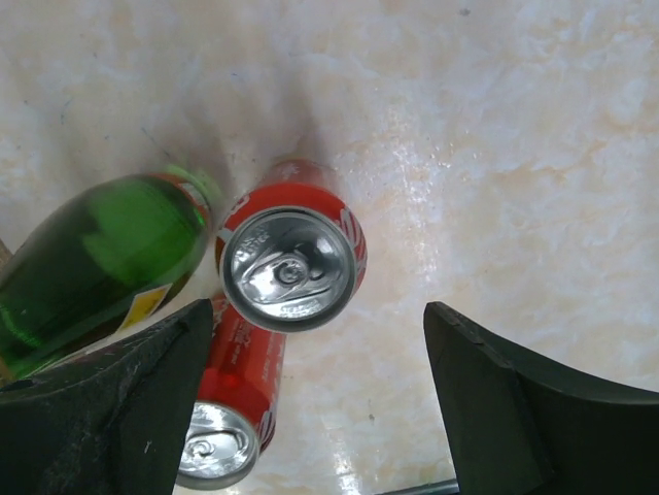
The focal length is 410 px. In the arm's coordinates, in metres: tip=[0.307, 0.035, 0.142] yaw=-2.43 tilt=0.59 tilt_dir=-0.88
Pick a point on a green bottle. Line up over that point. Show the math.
Green bottle: pixel (119, 250)
Going straight down, the gripper lands at: (319, 291)
Offset right in the picture ~ -0.081 m
Offset up in the picture ~ 0.015 m
Picture right, in the arm's axes = (cos(yaw), sin(yaw)) = (cos(-2.43), sin(-2.43)) = (-0.757, -0.653)
Picture up, in the arm's axes = (-sin(yaw), cos(yaw)) = (0.653, -0.757)
Move = offset right * picture right + offset up * picture up = -0.081 * (-0.757, -0.653) + 0.015 * (0.653, -0.757) = (0.071, 0.042) m
New position = tip + move = (0.307, 0.035) + (0.071, 0.042) = (0.378, 0.077) m
Length of the move = sqrt(0.071**2 + 0.042**2) = 0.082 m
Lined up before moving (within 0.02 m)? 0.082 >= 0.02, so no
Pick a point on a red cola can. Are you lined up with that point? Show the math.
Red cola can: pixel (291, 255)
Going straight down, the gripper lands at: (319, 291)
Offset right in the picture ~ -0.010 m
Offset up in the picture ~ 0.016 m
Picture right, in the arm's axes = (cos(yaw), sin(yaw)) = (cos(-2.43), sin(-2.43)) = (-0.757, -0.653)
Picture up, in the arm's axes = (-sin(yaw), cos(yaw)) = (0.653, -0.757)
Move = offset right * picture right + offset up * picture up = -0.010 * (-0.757, -0.653) + 0.016 * (0.653, -0.757) = (0.018, -0.006) m
New position = tip + move = (0.307, 0.035) + (0.018, -0.006) = (0.325, 0.029) m
Length of the move = sqrt(0.018**2 + (-0.006)**2) = 0.019 m
Lined up (within 0.02 m)? 0.019 < 0.02, so yes
